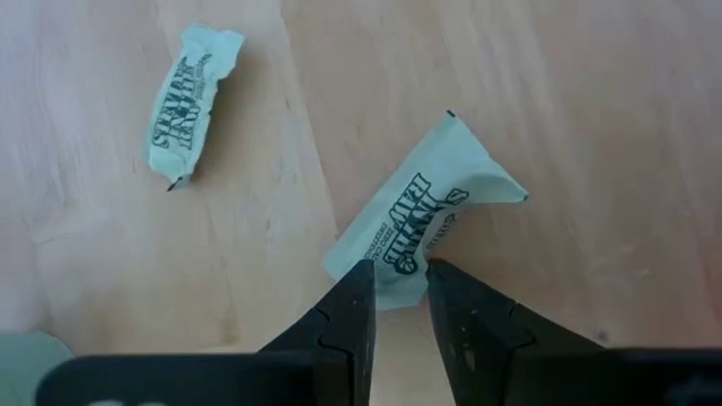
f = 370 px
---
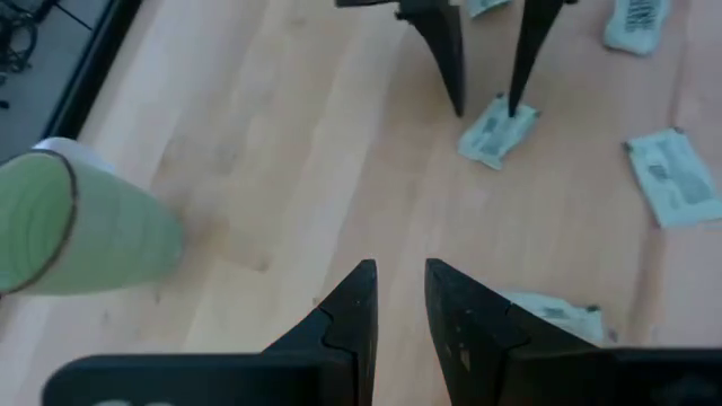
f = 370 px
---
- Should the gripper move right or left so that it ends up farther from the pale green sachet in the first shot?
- Right.
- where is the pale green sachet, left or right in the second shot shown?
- Right.
